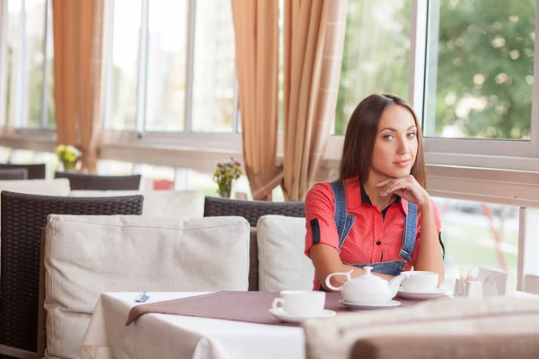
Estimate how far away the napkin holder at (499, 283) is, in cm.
234.0
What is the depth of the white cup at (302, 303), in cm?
193.7
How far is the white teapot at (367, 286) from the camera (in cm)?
206.8
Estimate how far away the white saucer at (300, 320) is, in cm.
191.4
